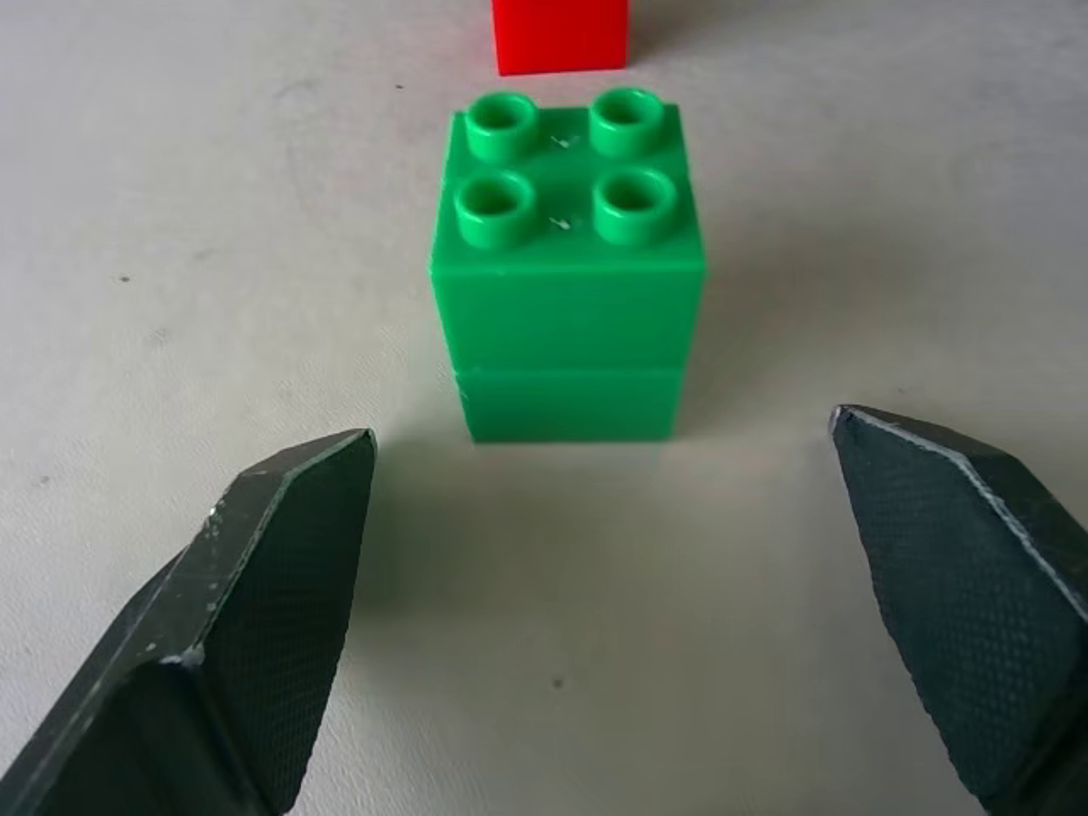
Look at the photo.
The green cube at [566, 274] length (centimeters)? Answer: Around 4.7 cm, longest side.
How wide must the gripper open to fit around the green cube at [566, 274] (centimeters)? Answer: I'd put it at 3.1 cm.
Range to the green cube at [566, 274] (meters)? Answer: The camera is 0.075 m from the green cube at [566, 274].
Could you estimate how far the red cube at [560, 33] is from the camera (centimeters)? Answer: About 14.6 cm from the camera.
